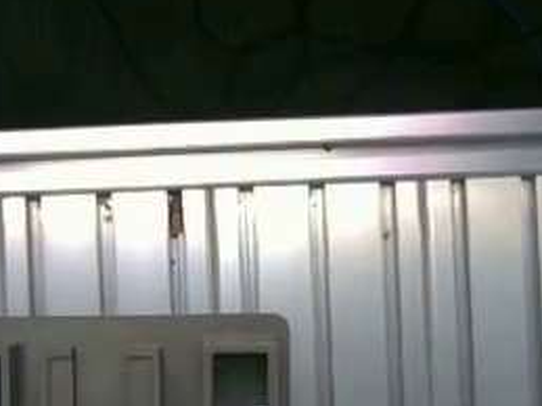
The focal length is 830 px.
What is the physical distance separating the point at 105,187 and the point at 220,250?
74 millimetres

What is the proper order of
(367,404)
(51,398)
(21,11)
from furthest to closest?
1. (21,11)
2. (367,404)
3. (51,398)

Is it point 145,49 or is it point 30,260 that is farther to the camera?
point 145,49

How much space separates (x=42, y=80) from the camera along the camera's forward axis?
1.32 m

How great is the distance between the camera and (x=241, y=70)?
4.374 feet

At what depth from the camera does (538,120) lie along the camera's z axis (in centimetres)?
48.2

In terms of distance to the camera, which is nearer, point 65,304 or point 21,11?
point 65,304

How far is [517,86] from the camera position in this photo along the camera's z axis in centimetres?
135.6

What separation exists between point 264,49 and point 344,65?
12.8 cm

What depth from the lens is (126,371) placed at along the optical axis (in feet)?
1.44

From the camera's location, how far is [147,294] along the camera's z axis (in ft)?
1.51

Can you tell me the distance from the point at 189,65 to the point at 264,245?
90.3 centimetres

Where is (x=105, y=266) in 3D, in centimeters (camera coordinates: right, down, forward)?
(-9.4, 3.6, 46.4)

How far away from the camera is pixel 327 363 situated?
1.519 ft

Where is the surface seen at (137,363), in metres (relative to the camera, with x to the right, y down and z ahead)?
(-0.072, 0.086, 0.439)

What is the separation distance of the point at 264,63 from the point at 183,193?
2.936ft

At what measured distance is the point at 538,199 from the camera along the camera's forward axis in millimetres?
481

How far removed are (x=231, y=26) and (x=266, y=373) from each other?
97.3cm

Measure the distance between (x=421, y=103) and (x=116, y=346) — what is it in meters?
0.98

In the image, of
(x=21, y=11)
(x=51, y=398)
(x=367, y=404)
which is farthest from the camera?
(x=21, y=11)

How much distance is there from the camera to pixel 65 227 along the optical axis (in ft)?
1.51

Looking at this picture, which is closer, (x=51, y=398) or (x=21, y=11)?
(x=51, y=398)

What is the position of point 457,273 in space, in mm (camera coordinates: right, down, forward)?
(104, 40, 474)
